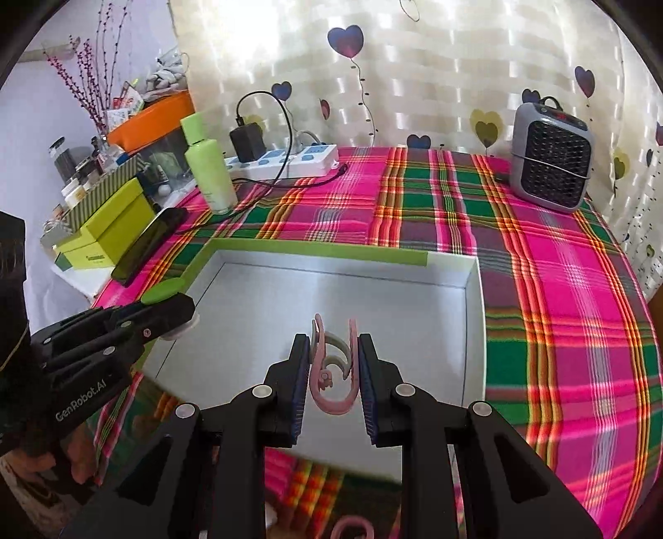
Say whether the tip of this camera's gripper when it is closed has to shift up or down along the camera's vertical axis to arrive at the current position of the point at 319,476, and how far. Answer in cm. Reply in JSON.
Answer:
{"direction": "down", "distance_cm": 8.0}

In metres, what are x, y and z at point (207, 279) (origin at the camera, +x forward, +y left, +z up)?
(0.238, 0.124, -0.001)

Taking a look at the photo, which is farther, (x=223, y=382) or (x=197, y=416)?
(x=223, y=382)

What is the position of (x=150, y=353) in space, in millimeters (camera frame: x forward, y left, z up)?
(171, 153, -64)

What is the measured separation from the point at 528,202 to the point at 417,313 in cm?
24.2

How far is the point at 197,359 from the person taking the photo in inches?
7.28

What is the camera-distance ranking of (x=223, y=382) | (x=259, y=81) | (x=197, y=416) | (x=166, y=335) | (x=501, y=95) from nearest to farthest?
(x=197, y=416), (x=166, y=335), (x=223, y=382), (x=501, y=95), (x=259, y=81)

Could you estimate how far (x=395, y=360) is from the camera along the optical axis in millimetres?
159

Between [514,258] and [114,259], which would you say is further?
[114,259]

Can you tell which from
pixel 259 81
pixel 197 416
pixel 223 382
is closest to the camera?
pixel 197 416

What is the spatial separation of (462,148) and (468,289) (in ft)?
1.190

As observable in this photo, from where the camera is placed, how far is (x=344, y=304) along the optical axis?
0.646ft

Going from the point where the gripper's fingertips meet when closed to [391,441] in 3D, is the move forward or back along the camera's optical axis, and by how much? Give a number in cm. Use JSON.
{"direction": "back", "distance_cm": 6.4}

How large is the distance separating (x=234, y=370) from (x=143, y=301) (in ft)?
0.277

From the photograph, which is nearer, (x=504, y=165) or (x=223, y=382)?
(x=223, y=382)

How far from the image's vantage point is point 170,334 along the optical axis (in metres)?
0.126

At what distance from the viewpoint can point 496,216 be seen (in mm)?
240

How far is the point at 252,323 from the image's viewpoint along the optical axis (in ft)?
0.659

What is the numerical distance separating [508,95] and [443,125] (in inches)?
5.77

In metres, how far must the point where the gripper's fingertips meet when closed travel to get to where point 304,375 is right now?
0.037

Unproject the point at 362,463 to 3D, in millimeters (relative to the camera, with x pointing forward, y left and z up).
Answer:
(118, -19, -107)

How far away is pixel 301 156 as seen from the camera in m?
0.368

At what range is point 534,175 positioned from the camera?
0.214 m

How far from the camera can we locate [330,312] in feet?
0.639

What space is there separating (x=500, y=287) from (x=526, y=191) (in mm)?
164

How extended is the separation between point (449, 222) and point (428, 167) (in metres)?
0.141

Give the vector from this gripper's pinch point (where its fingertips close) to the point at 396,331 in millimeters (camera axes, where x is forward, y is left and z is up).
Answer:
(44, -46, -1)
